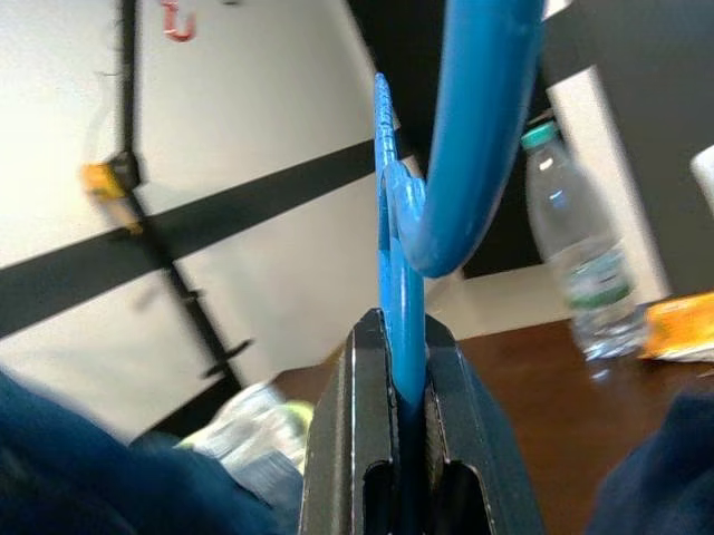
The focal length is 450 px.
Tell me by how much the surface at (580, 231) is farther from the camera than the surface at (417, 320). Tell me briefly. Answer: Approximately 39.4 cm.
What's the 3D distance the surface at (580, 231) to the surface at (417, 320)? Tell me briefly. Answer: Looks like 45.5 cm.
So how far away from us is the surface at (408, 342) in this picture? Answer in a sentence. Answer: Its depth is about 7.7 cm.
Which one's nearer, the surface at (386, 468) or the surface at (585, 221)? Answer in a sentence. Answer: The surface at (386, 468) is closest.
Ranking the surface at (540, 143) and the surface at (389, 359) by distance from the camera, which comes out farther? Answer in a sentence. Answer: The surface at (540, 143) is the more distant one.
